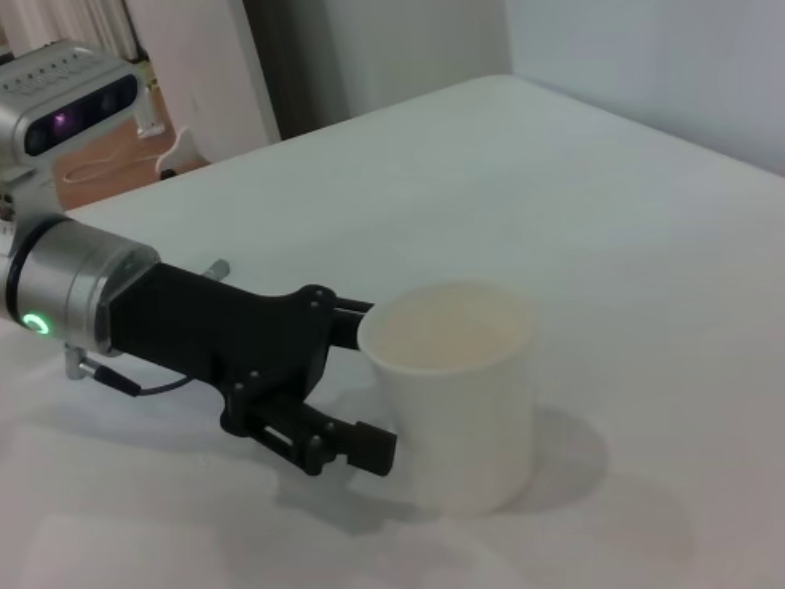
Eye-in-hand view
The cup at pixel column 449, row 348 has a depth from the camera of 16.8 in.
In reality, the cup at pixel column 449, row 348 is 2.4 in wide.
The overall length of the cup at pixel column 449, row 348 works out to 4.0 in.
